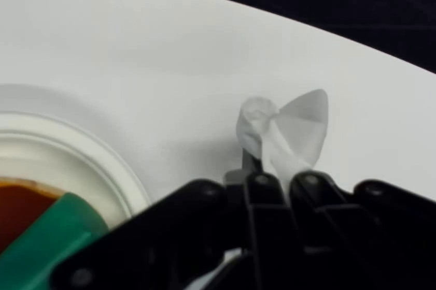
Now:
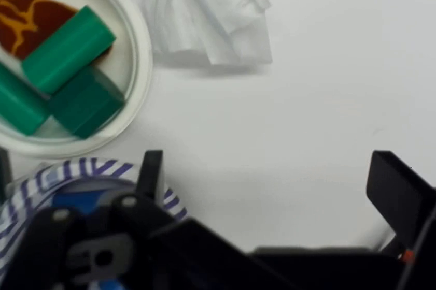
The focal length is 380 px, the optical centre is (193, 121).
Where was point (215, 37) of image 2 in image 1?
hidden
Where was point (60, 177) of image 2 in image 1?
out of view
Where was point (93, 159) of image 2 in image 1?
out of view
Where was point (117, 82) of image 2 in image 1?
hidden
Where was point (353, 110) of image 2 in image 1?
out of view
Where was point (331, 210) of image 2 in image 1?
out of view
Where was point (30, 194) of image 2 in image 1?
out of view
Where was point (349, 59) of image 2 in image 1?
hidden
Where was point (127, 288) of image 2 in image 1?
on the gripper
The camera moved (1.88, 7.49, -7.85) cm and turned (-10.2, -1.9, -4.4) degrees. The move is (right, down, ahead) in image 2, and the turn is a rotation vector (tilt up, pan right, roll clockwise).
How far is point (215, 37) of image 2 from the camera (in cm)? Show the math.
Same point in image 1: hidden, so can't triangulate
Depth by eye ≈ 29.4 cm
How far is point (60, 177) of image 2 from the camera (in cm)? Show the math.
Same point in image 1: out of view, so can't triangulate
Depth by eye ≈ 26.9 cm
